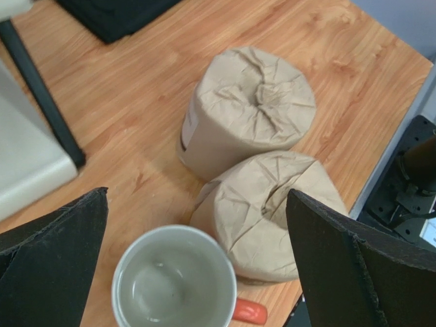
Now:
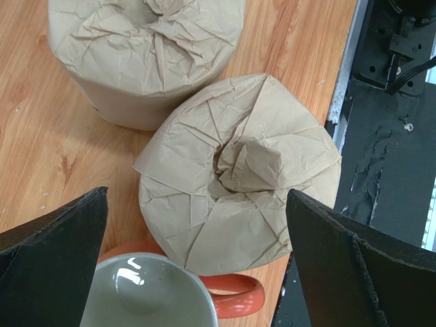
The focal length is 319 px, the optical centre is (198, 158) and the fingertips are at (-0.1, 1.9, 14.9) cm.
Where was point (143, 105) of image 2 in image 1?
[230, 149]
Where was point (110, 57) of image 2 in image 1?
[229, 110]
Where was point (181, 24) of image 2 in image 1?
[277, 110]
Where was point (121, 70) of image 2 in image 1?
[233, 120]
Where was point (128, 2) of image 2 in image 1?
[246, 91]
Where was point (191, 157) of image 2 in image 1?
[257, 183]
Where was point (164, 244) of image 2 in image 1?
[221, 229]
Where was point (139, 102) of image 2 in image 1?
[231, 144]
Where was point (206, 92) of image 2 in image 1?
[276, 153]
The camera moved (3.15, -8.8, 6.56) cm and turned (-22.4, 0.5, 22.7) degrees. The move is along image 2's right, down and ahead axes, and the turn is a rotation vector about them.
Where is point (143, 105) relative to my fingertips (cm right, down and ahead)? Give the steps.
Match in image 1: (230, 149)
Lens distortion: small
Without the rotation = (230, 149) rotated by (22.4, -0.5, -22.7) degrees = (197, 7)
Parallax in y = 7 - 105 = -98 px
Pixels from centre = 7 - 158 = -151 px
Depth = (focal length * move down - pixels from centre * move ahead) / parallax = (319 * (-8.8) - (-151) * 6.56) / (-98) = (-2807.2 - (-990.56)) / (-98) = -1816.64 / (-98) = 18.5 cm
Right of the camera = (x - centre x) * depth / focal length = (143 - 198) * 18.5 / 319 = -3.2 cm
Down from the camera = (y - centre y) * depth / focal length = (105 - 158) * 18.5 / 319 = -3.1 cm
From the fingertips = (right, down, depth) - fingertips = (-3.2, -3.1, 18.5) - (-0.1, 1.9, 14.9) = (-3.1, -5.0, 3.6) cm
Between the fingers? no
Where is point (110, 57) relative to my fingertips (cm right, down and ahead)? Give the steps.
Match in image 1: (229, 110)
Lens distortion: small
Without the rotation = (229, 110) rotated by (22.4, -0.5, -22.7) degrees = (179, -39)
Parallax in y = -39 - 57 = -96 px
Pixels from centre = -39 - 158 = -197 px
Depth = (focal length * move down - pixels from centre * move ahead) / parallax = (319 * (-8.8) - (-197) * 6.56) / (-96) = (-2807.2 - (-1292.32)) / (-96) = -1514.88 / (-96) = 15.8 cm
Right of the camera = (x - centre x) * depth / focal length = (110 - 198) * 15.8 / 319 = -4.4 cm
Down from the camera = (y - centre y) * depth / focal length = (57 - 158) * 15.8 / 319 = -5.0 cm
From the fingertips = (right, down, depth) - fingertips = (-4.4, -5.0, 15.8) - (-0.1, 1.9, 14.9) = (-4.3, -6.9, 0.9) cm
Between the fingers? no
